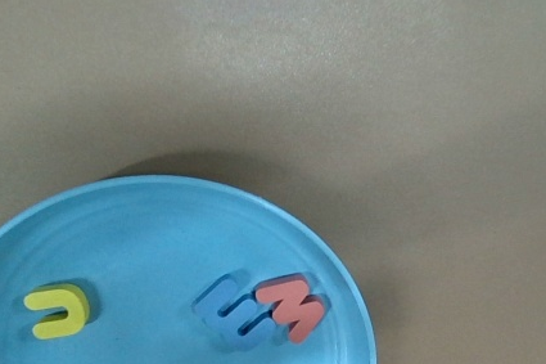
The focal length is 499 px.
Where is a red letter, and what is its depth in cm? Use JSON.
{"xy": [293, 306], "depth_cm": 24.2}
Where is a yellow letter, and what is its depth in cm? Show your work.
Pixel: (59, 309)
Edges: (51, 286), (66, 335)
Span in pixels = √((66 − 51)² + (335 − 286)²) = 51 px
True span ≈ 2.4 cm
Depth = focal length × true span / span in pixels = 499 × 2.4 / 51 = 23.5 cm
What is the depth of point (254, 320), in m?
0.247
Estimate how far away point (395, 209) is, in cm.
25.1
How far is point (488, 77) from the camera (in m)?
0.241
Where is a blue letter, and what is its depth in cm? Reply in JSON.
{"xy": [231, 309], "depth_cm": 24.1}
